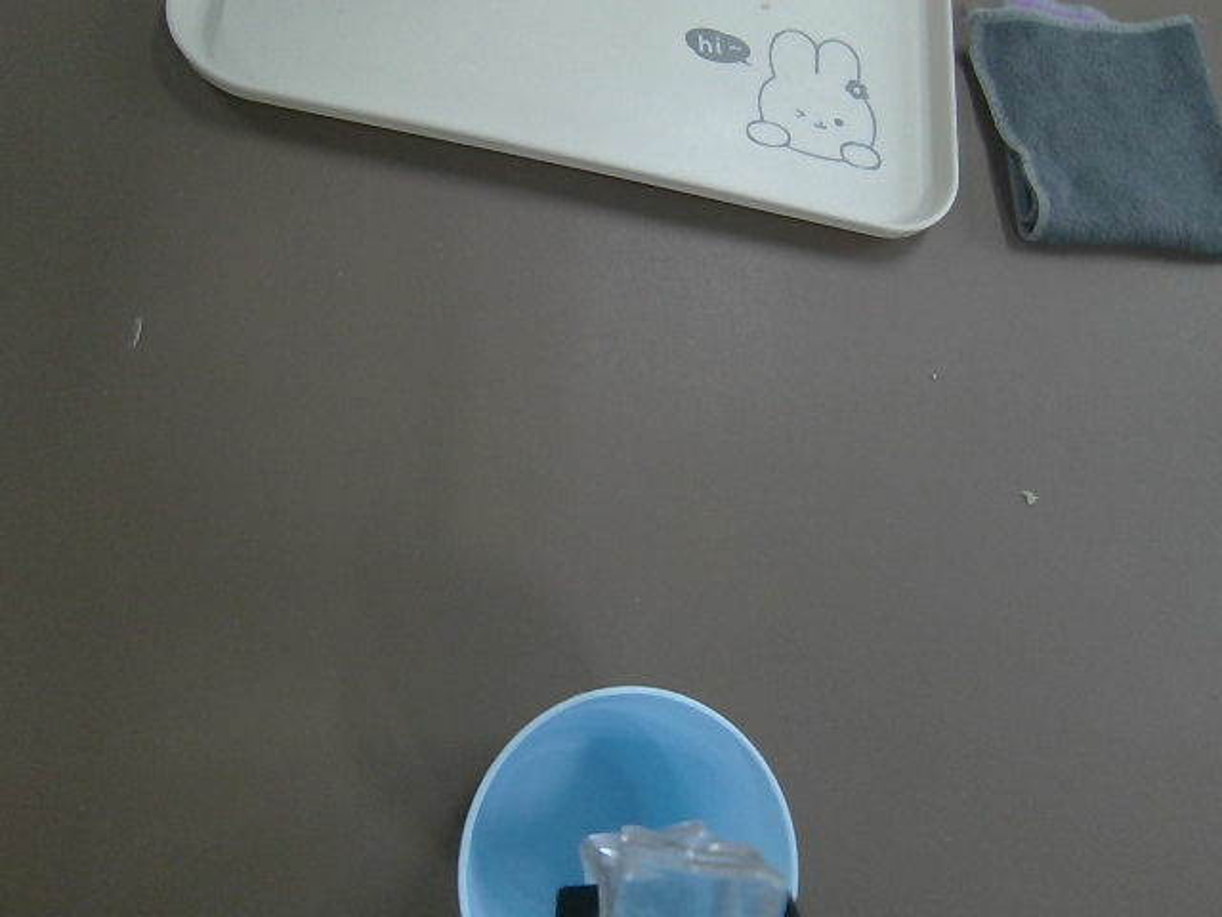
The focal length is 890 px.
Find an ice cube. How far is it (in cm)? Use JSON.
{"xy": [678, 870], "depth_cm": 15.1}
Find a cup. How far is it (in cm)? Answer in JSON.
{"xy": [575, 784], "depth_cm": 26.2}
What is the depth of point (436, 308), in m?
0.309
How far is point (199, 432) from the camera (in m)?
0.279
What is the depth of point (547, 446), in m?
0.304
